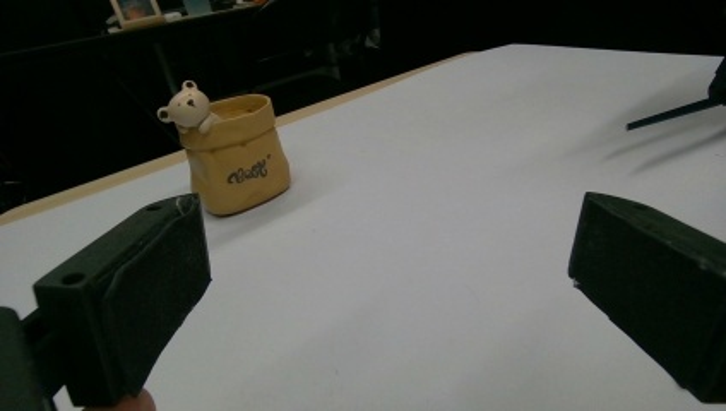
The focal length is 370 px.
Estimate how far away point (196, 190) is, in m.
0.304
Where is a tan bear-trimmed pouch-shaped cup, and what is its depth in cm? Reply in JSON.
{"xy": [237, 158], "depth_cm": 28.7}
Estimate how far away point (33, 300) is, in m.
0.249
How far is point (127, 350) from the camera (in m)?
0.063
